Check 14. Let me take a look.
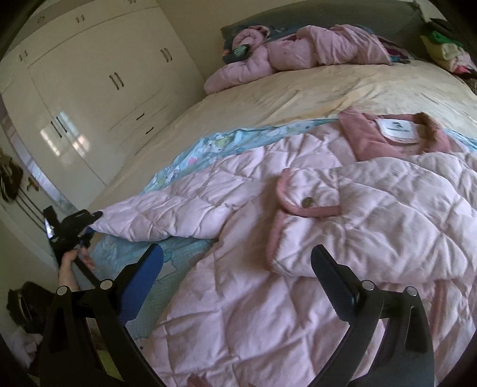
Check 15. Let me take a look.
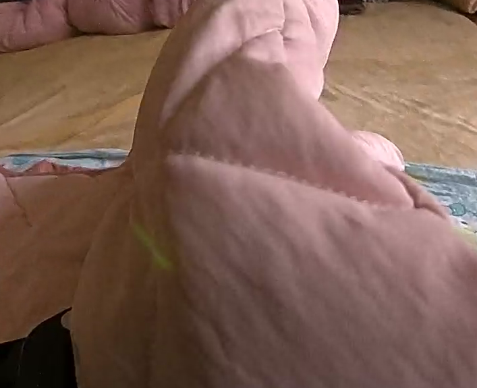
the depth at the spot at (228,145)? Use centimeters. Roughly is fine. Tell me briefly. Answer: Approximately 8 centimetres.
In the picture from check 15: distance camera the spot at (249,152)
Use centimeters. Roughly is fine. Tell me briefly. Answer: 8 centimetres, roughly.
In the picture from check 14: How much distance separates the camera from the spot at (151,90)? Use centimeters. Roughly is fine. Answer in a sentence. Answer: The camera is 173 centimetres from the spot at (151,90).
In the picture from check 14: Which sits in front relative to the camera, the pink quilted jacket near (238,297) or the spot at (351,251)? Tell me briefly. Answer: The spot at (351,251).
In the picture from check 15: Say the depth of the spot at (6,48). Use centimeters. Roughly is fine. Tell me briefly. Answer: 121 centimetres, roughly.
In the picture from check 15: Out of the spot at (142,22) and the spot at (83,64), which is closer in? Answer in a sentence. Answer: It looks like the spot at (83,64) is nearer.
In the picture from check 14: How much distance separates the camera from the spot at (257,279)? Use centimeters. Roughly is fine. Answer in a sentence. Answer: The camera is 18 centimetres from the spot at (257,279).
